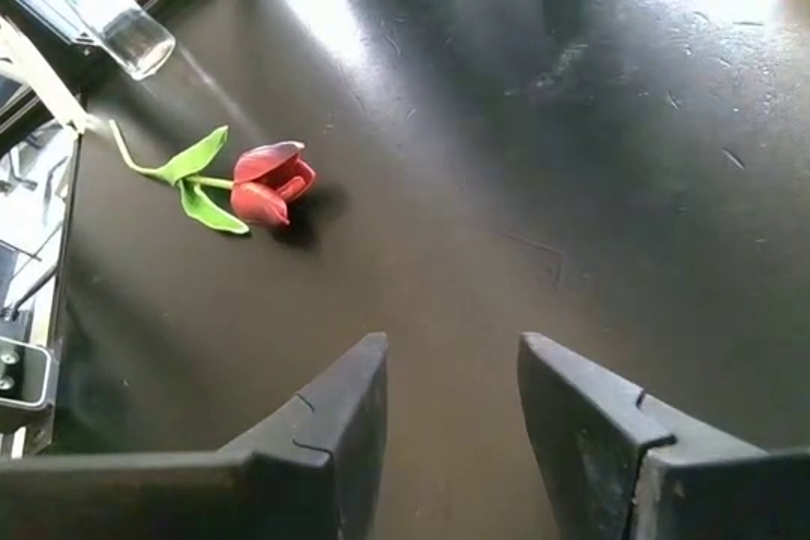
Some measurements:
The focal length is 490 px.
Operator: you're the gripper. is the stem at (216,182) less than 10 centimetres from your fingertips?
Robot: no
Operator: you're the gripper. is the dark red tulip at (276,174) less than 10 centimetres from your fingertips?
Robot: no
